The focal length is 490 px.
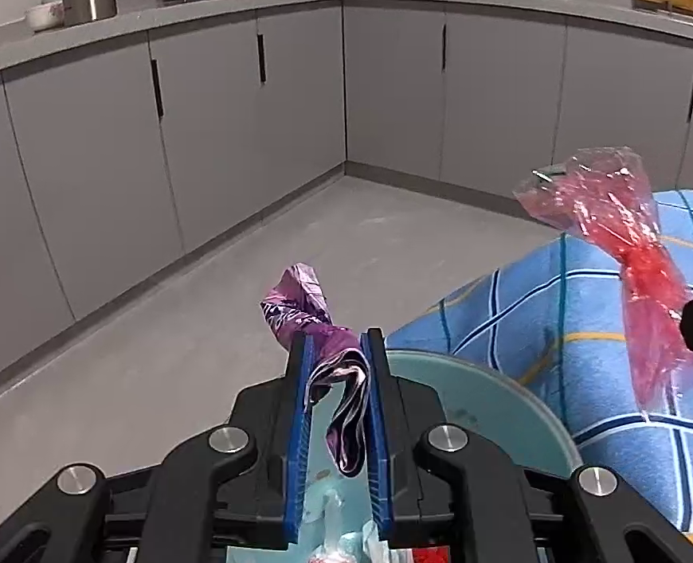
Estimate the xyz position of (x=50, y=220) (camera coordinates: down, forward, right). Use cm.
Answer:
(-12.2, 97.6, -67.6)

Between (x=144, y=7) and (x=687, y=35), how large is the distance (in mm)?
1696

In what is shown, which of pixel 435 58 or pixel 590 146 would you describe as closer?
pixel 590 146

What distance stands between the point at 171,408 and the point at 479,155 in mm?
1261

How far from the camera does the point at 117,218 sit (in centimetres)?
114.6

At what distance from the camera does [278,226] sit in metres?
1.68

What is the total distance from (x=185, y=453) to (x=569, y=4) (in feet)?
5.00

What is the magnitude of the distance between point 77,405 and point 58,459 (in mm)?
162

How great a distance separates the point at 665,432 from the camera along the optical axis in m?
0.23

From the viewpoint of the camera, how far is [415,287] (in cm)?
139.4

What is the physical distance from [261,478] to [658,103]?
60.81 inches

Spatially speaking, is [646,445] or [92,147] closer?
[646,445]

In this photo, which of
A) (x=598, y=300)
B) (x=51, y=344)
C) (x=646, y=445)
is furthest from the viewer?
(x=51, y=344)

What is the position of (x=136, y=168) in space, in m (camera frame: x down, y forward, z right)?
(-0.276, 1.139, -0.530)

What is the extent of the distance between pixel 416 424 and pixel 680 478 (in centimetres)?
21.6

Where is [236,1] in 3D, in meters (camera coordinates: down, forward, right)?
(-0.770, 1.185, -0.305)

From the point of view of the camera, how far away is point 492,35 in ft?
4.47

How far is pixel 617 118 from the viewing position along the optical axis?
127.7 centimetres

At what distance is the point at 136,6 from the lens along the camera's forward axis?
1.37m

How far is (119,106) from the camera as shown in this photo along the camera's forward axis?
1024 millimetres

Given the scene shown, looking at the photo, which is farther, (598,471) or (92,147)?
(92,147)

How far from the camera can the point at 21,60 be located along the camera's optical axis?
29.89 inches

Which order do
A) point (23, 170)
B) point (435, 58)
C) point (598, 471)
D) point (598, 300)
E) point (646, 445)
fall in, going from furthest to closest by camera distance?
1. point (435, 58)
2. point (23, 170)
3. point (598, 300)
4. point (646, 445)
5. point (598, 471)
